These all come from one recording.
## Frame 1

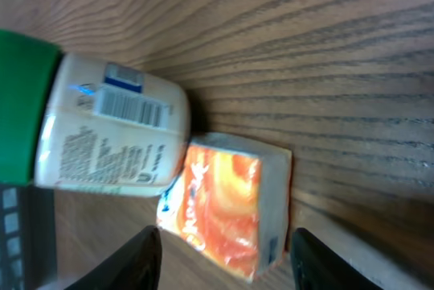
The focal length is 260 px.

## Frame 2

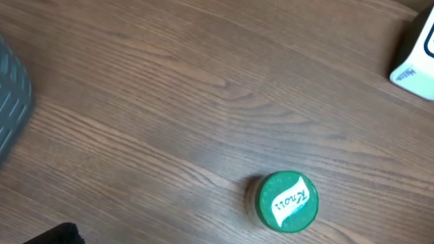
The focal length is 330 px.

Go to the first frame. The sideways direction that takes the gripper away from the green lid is right.
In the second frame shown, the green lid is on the right.
